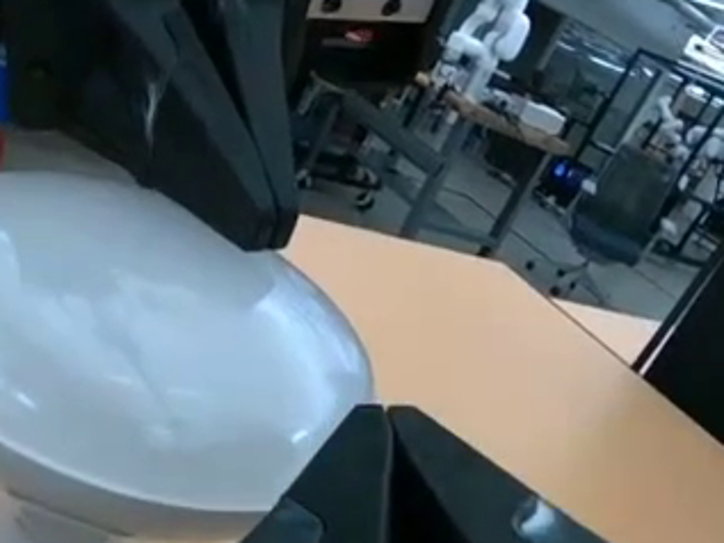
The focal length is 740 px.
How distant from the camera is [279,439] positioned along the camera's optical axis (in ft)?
0.378

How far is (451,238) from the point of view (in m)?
3.584

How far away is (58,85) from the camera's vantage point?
0.175 m

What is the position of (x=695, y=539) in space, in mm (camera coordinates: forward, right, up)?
(840, 372, -302)

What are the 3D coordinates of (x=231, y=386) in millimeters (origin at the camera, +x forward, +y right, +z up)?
(116, -21, -18)

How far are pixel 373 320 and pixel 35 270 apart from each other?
33.66 inches

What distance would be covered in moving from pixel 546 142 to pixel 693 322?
2.376 m

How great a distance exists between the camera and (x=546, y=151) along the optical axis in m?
3.528

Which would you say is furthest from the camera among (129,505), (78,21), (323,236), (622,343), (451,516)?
(622,343)

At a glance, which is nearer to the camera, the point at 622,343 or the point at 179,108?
the point at 179,108

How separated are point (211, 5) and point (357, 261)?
97.6cm

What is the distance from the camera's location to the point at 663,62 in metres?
5.147

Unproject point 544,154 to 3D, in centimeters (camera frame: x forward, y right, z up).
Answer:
(354.7, 84.4, 54.5)

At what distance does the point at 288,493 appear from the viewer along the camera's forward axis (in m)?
0.074

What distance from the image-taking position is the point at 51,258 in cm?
11.7

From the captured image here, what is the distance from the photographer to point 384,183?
3789 millimetres

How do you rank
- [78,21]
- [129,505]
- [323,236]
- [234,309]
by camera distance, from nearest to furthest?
[129,505] → [234,309] → [78,21] → [323,236]

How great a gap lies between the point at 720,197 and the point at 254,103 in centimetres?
549.1

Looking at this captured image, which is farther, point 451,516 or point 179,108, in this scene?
point 179,108

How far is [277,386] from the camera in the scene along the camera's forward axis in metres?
0.120

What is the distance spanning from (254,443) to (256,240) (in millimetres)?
44

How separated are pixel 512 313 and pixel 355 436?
3.865 ft

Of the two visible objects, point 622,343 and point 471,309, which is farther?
point 622,343
